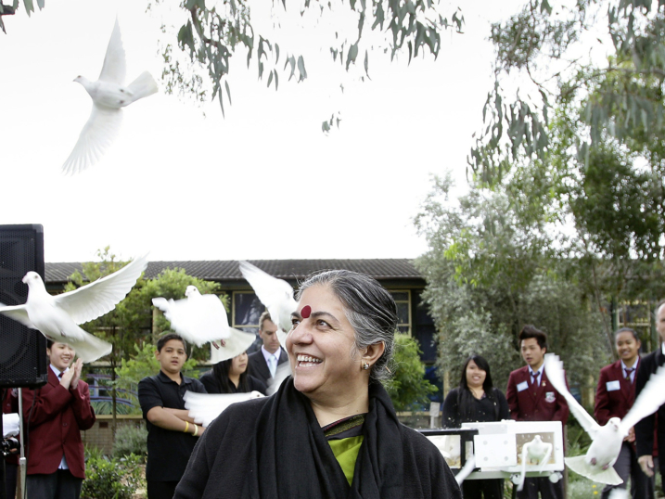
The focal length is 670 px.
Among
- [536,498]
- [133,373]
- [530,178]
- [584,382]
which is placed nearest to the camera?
[536,498]

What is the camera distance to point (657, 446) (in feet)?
15.3

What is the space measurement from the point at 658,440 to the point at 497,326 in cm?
1167

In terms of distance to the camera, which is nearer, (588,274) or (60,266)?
(588,274)

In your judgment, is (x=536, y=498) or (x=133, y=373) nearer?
(x=536, y=498)

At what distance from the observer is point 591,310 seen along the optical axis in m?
16.2

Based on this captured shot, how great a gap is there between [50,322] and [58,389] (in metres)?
1.23

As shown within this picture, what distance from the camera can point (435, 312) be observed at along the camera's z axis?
16.5m

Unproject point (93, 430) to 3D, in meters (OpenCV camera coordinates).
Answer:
(-5.21, 3.95, 14.58)

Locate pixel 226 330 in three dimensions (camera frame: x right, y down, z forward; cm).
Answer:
(-65, 50, 412)

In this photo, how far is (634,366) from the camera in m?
5.73

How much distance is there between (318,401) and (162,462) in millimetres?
2679

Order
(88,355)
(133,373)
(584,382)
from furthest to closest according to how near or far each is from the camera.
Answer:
(584,382) > (133,373) > (88,355)

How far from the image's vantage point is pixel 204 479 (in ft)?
5.41

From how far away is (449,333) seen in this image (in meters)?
16.3

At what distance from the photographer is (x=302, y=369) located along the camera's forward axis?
175cm

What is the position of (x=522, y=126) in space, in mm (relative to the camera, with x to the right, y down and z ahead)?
(1484, -959, 5290)

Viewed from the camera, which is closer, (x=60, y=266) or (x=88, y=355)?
(x=88, y=355)

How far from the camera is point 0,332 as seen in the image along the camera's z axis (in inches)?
124

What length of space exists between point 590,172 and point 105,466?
30.1 ft

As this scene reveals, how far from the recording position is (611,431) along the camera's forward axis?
148 inches

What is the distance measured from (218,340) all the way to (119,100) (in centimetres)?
156

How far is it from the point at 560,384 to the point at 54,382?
3.01 m
